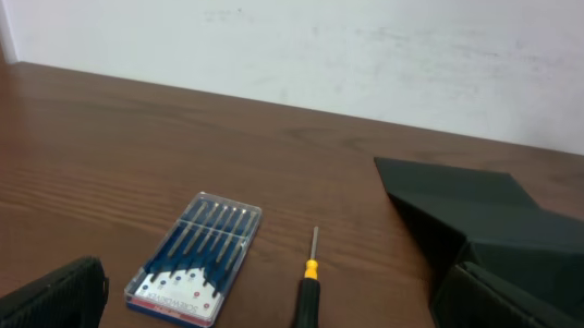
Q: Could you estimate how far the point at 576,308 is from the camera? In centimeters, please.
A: About 29.1 cm
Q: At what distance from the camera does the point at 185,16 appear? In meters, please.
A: About 0.555 m
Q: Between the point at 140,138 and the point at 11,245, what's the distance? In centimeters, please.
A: About 20.5 cm
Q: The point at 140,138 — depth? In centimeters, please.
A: About 46.6 cm
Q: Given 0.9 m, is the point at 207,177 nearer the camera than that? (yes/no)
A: Yes
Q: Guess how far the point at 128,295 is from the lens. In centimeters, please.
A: About 26.8 cm
